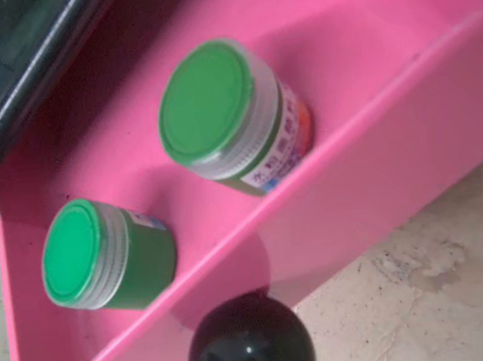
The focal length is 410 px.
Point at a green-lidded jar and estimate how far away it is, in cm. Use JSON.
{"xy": [109, 251], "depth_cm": 12.7}
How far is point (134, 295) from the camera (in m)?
0.14
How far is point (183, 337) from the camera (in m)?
0.11
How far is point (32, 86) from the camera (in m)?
0.14
